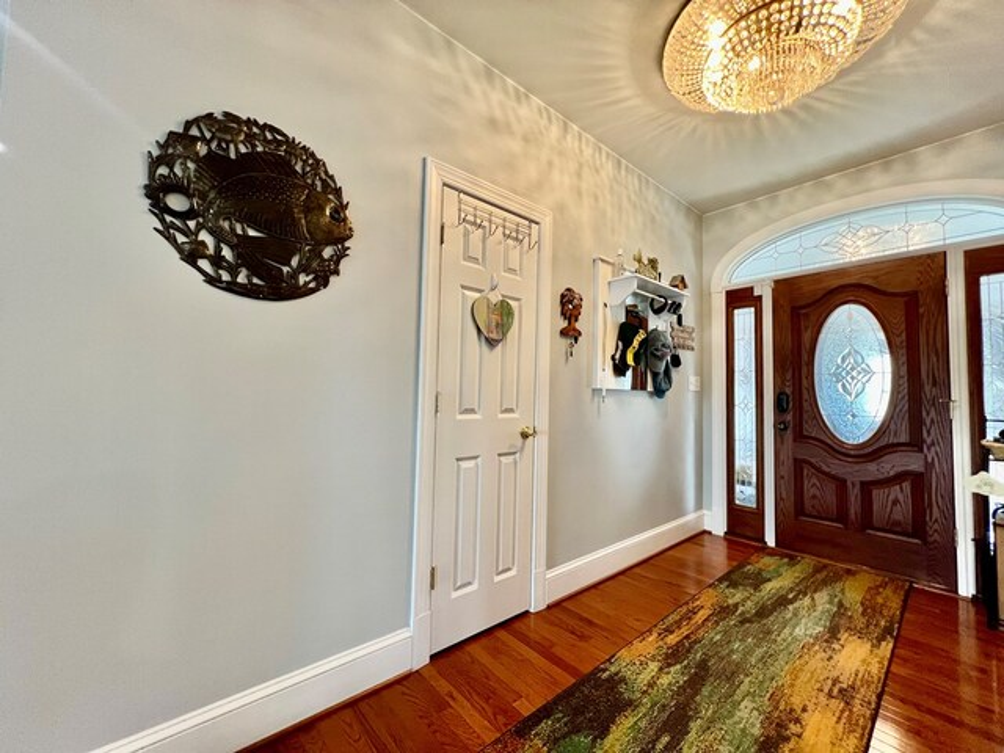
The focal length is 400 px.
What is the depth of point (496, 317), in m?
1.946
